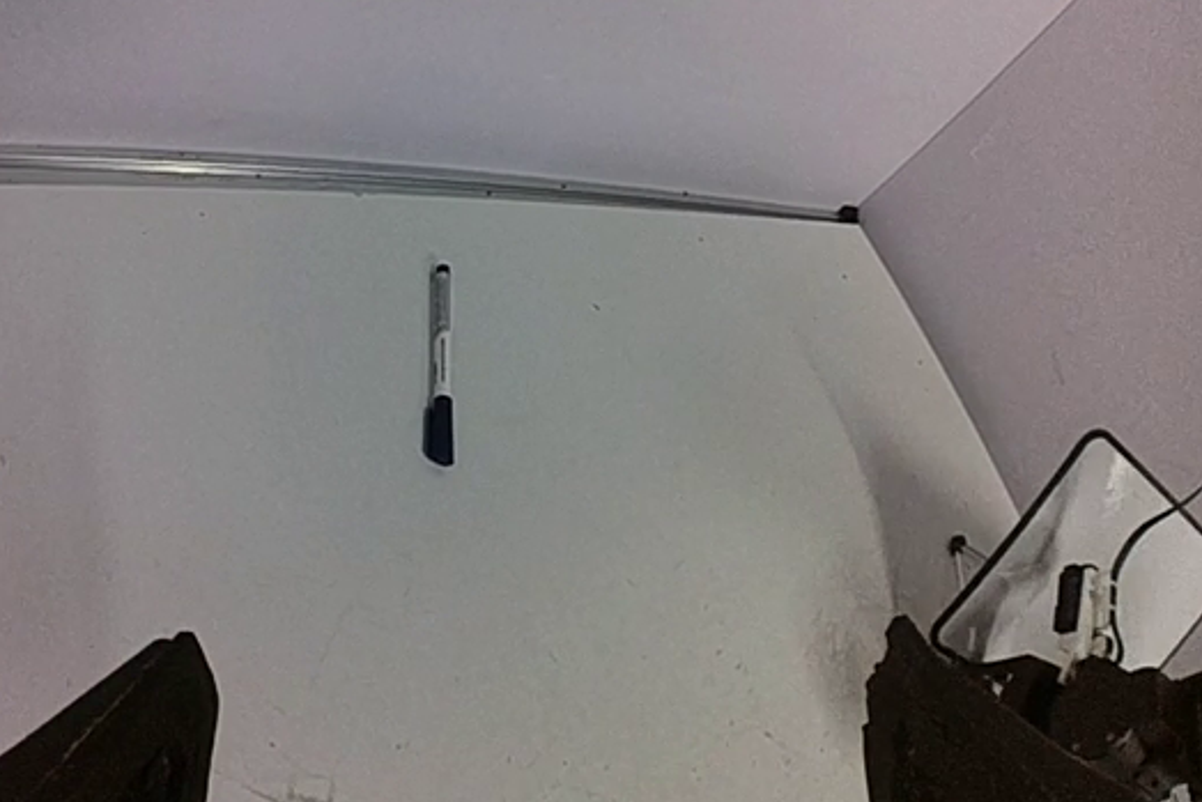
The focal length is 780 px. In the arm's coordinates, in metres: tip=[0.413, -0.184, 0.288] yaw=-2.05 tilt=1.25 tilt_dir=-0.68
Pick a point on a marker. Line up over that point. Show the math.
Marker: at (440, 366)
Spot straight below the gripper: (225, 796)
Gap right in the picture: about 0.080 m
Gap up in the picture: about 0.263 m
Picture right, in the arm's axes = (cos(yaw), sin(yaw)) = (cos(-2.05), sin(-2.05)) = (-0.461, -0.887)
Picture up, in the arm's axes = (-sin(yaw), cos(yaw)) = (0.887, -0.461)
Move = gap right * picture right + gap up * picture up = 0.080 * (-0.461, -0.887) + 0.263 * (0.887, -0.461) = (0.196, -0.192) m
New position = tip + move = (0.413, -0.184) + (0.196, -0.192) = (0.609, -0.376) m
Distance to move = sqrt(0.196^2 + (-0.192)^2) = 0.274 m
Lined up before the move (within 0.02 m)? 0.274 >= 0.02, so no
